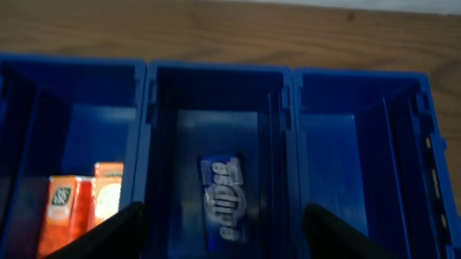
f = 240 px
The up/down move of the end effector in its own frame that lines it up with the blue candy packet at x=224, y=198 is 0.07 m down.
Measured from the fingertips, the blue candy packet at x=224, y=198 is 0.10 m away.
